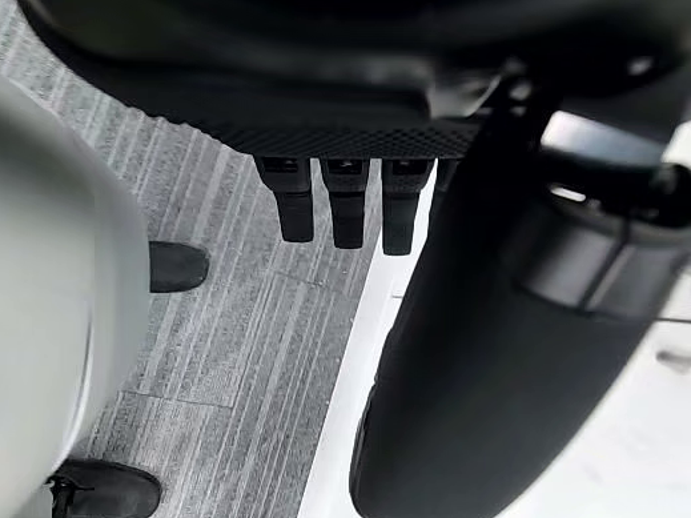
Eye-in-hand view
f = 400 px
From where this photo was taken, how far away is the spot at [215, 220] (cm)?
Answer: 59.4 centimetres
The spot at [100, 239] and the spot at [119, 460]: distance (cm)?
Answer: 49.9 centimetres
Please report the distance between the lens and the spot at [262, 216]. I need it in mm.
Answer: 619 millimetres
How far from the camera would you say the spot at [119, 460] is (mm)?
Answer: 537 millimetres
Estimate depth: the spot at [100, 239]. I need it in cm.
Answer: 17.2 centimetres
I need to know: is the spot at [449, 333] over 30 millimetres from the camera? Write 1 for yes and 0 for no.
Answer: 1
